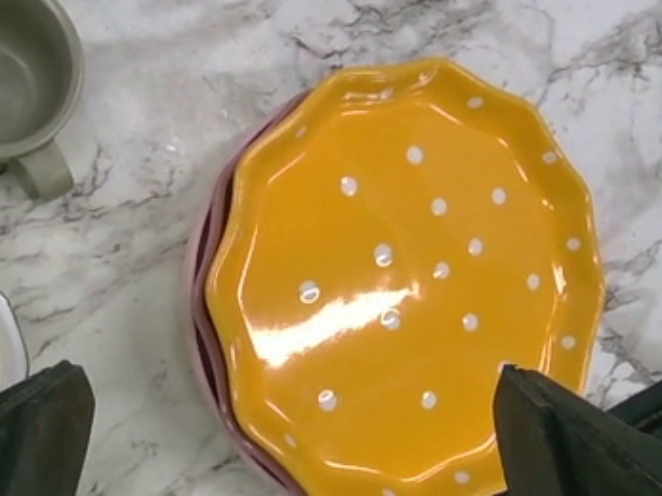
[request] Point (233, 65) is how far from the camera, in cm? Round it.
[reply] about 35 cm
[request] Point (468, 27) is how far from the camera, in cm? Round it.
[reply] about 41 cm
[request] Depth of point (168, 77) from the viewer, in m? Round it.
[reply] about 0.34 m
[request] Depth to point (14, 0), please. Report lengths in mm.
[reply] about 271 mm
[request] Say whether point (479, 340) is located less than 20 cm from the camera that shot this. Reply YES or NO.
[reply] NO
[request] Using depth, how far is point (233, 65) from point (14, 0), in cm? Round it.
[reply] about 11 cm
